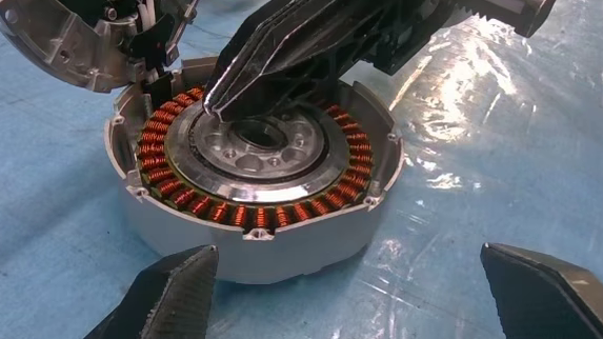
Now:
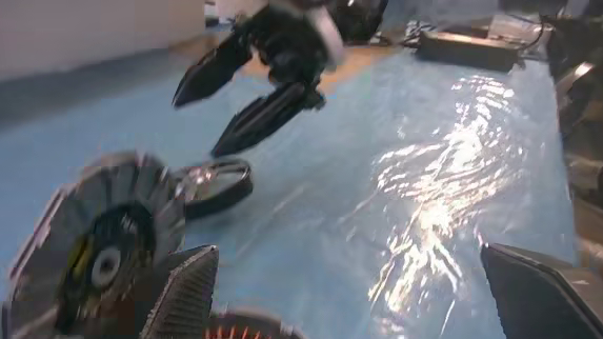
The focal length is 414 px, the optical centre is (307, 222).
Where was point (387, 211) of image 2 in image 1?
hidden
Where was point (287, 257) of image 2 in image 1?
hidden
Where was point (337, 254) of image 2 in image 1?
hidden
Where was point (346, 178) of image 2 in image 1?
out of view
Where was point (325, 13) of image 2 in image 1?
out of view
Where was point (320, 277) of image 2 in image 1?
hidden
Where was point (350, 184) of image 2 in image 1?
out of view
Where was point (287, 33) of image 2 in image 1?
out of view
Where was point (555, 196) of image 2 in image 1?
out of view
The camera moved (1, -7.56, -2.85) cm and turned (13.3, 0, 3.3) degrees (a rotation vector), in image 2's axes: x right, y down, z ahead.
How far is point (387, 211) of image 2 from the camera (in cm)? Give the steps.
In image 1: hidden, so can't triangulate
Estimated depth ≈ 35.8 cm
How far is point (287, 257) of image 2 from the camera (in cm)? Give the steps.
In image 1: hidden, so can't triangulate
Estimated depth ≈ 29.8 cm
